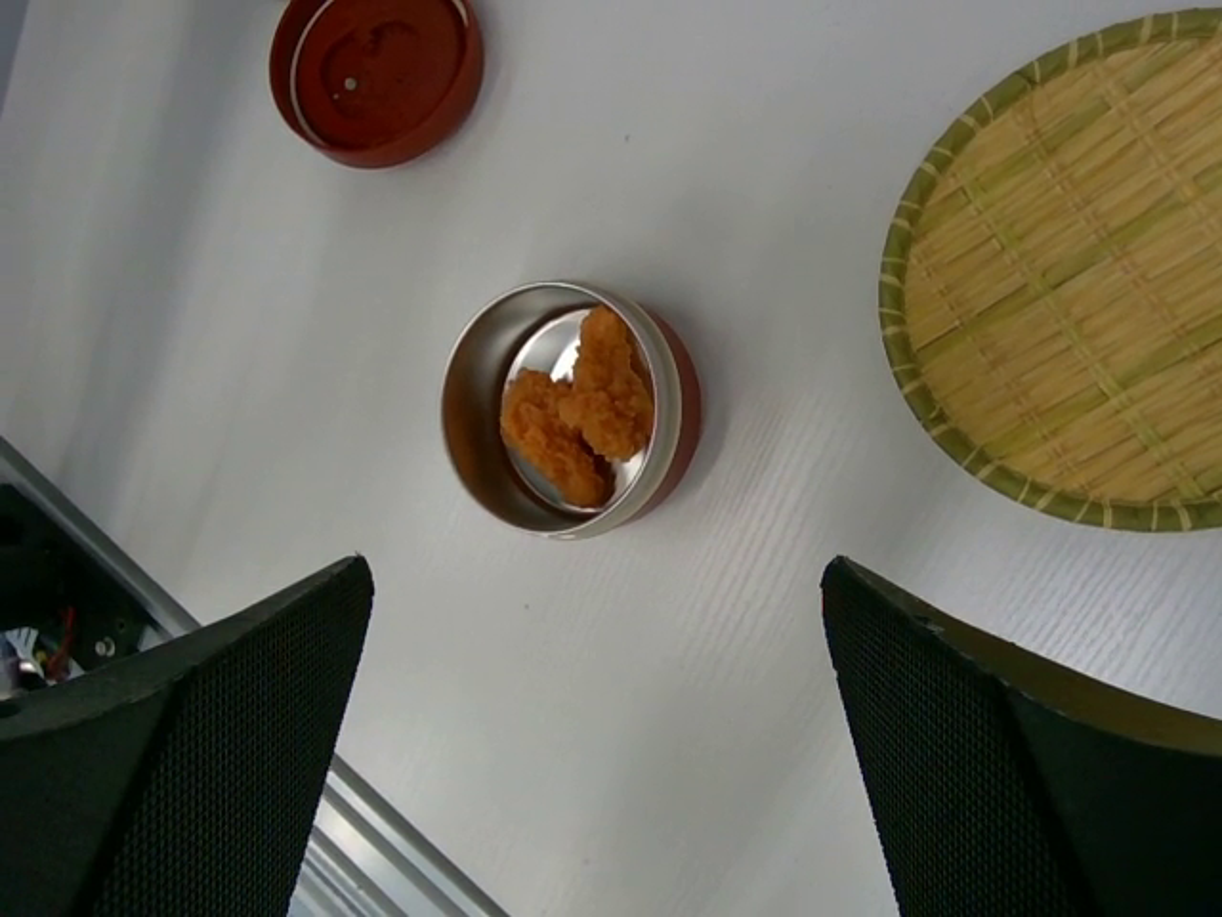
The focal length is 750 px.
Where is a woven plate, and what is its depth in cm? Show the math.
Position in the image: (1051, 287)
Edge pixels: (1051, 52), (1051, 512)
Apparent span = 512 - 52 = 460 px
Actual span ~ 16.8 cm
Depth = focal length * actual span / apparent span = 750 * 16.8 / 460 = 27.4 cm
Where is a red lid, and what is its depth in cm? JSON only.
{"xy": [375, 77], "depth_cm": 40.1}
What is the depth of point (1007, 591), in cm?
29.7
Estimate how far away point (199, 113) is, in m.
0.492
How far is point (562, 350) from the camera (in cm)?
37.2
